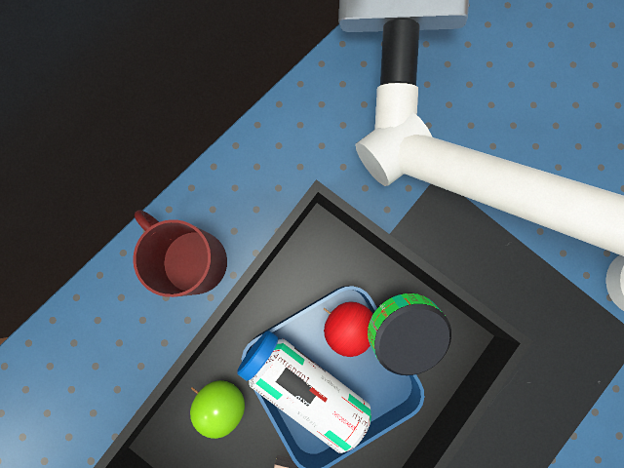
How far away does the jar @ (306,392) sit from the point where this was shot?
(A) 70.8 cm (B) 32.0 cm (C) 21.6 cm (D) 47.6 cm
D
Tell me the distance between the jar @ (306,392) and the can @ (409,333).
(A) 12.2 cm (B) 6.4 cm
A
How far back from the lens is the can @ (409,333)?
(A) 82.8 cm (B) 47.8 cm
B
